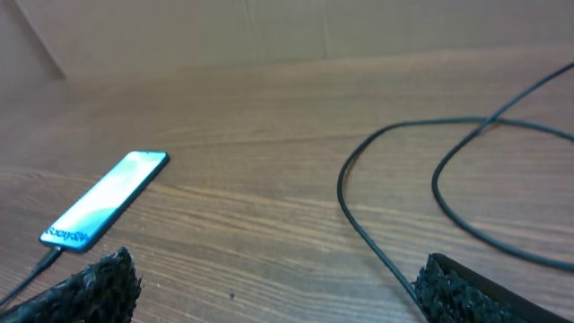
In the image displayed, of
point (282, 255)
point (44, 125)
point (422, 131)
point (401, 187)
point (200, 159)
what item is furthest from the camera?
point (44, 125)

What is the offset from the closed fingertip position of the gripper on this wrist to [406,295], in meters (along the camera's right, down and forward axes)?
(0.087, 0.061, 0.110)

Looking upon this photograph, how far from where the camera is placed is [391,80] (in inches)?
17.78

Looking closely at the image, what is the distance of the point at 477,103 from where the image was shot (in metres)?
0.359

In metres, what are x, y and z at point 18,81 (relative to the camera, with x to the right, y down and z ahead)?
(-0.793, -0.235, 0.860)

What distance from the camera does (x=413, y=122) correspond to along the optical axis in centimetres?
35.7

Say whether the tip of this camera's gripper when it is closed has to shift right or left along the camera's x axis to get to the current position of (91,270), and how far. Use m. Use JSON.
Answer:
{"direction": "left", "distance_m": 0.050}

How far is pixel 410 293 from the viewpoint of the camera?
19.5cm

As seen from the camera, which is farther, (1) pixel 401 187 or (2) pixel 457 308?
(1) pixel 401 187

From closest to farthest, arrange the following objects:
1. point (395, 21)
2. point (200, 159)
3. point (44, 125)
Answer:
point (200, 159) → point (395, 21) → point (44, 125)

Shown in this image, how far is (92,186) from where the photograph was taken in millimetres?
396

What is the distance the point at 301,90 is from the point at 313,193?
0.245m

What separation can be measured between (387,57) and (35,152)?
25.92 inches

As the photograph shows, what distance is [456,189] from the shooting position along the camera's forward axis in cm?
26.6

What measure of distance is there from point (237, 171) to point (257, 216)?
82mm

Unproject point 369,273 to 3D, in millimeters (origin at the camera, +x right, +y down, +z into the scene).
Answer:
(65, 87, 223)

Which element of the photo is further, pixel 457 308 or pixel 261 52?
pixel 261 52

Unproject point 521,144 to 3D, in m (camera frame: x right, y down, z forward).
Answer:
(0.241, -0.016, 0.292)

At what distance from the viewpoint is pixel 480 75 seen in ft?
1.342

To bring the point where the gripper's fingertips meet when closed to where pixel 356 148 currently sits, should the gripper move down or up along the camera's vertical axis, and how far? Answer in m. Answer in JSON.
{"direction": "up", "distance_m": 0.048}

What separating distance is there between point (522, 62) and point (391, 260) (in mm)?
386

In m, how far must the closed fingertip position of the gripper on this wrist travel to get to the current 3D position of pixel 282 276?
0.153

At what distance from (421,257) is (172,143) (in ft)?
1.201

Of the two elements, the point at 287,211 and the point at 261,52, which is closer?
the point at 287,211

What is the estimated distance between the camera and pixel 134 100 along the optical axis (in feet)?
2.037

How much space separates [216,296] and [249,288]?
2.8 cm

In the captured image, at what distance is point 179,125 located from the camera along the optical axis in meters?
0.483
